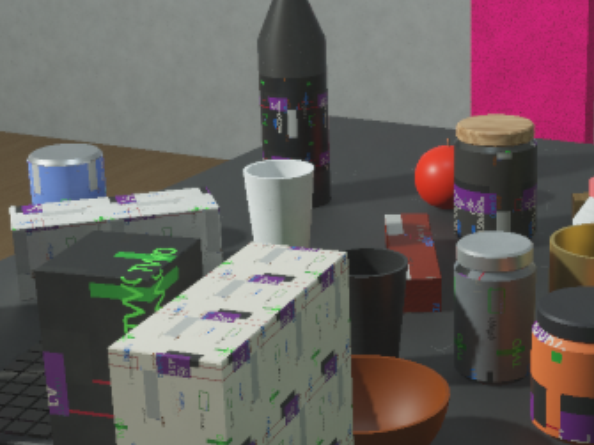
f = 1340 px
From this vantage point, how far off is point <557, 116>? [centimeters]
274 centimeters
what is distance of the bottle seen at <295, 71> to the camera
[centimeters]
145 centimeters
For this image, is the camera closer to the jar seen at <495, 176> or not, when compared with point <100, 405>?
no
